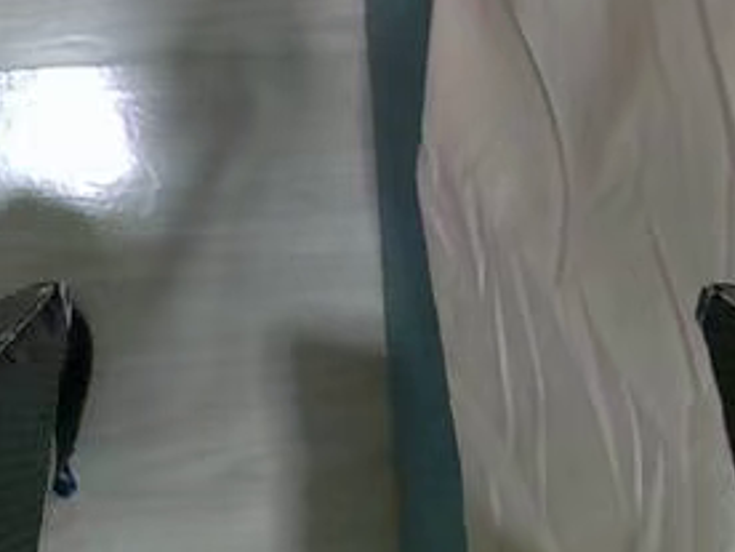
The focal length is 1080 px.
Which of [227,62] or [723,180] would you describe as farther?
[227,62]

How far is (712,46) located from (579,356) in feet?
0.422

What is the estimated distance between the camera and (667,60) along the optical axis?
30.4cm

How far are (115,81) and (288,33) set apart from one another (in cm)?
11.0

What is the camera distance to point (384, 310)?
70.6 centimetres

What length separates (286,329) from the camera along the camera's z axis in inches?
27.24

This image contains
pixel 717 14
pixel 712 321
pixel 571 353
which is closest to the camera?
pixel 712 321

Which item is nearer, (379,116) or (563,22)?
(563,22)

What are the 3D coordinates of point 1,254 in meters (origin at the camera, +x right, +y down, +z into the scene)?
(-0.222, -0.014, 0.641)

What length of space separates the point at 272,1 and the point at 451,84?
0.241m

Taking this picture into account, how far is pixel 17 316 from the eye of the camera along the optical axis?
0.100m

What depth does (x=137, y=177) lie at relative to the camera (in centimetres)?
64.9

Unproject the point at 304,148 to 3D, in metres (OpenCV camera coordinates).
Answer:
(-0.039, -0.082, 0.670)

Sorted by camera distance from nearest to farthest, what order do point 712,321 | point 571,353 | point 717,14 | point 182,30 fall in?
point 712,321 → point 717,14 → point 571,353 → point 182,30

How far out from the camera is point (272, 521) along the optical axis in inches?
28.24

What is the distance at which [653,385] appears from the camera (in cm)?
34.0

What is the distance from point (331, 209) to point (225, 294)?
0.086 metres

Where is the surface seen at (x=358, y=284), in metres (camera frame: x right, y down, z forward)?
(-0.006, 0.003, 0.697)

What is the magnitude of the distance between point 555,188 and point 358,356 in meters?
0.346

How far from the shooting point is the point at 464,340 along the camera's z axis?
466mm

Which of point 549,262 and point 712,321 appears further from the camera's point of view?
point 549,262

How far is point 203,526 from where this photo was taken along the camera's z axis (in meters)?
0.707

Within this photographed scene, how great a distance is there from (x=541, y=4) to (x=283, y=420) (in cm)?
40.3
